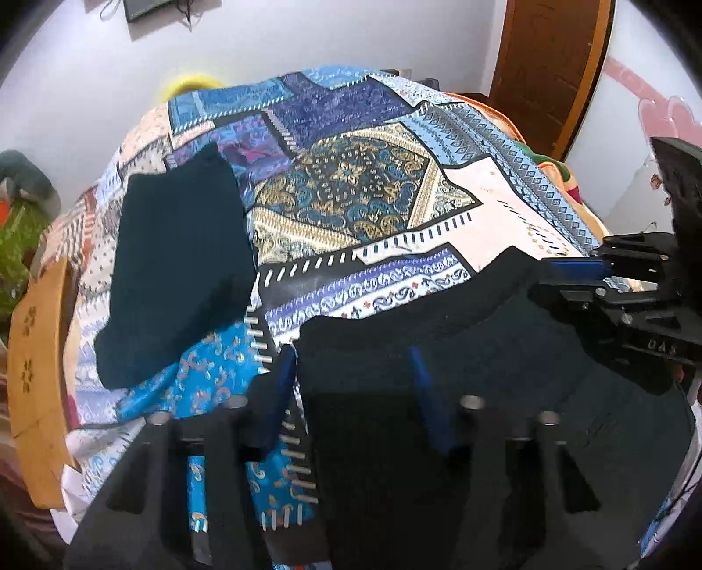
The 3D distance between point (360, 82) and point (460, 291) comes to 45cm.
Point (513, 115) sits 149cm from the camera.
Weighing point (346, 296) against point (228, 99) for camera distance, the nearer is point (346, 296).
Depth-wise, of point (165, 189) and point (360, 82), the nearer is point (165, 189).
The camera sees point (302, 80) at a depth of 45cm.
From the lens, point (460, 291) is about 15cm away.
